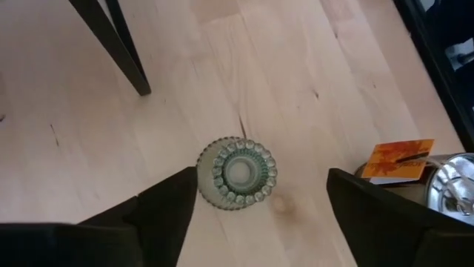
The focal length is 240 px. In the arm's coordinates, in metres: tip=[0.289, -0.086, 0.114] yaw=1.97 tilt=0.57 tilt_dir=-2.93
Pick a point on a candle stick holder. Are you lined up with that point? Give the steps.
Candle stick holder: at (237, 172)
Where the gripper would land: (248, 180)
Offset right in the picture ≈ -0.007 m
Offset up in the picture ≈ 0.005 m
Picture right, in the arm's axes = (cos(yaw), sin(yaw)) = (cos(1.97), sin(1.97)) = (-0.389, 0.921)
Picture up, in the arm's axes = (-sin(yaw), cos(yaw)) = (-0.921, -0.389)
Move = offset right × picture right + offset up × picture up = -0.007 × (-0.389, 0.921) + 0.005 × (-0.921, -0.389) = (-0.002, -0.008) m
New position = tip + move = (0.289, -0.086) + (-0.002, -0.008) = (0.287, -0.094) m
Length of the move = √((-0.002)² + (-0.008)²) = 0.008 m
Lined up (within 0.02 m)? 0.008 < 0.02, so yes
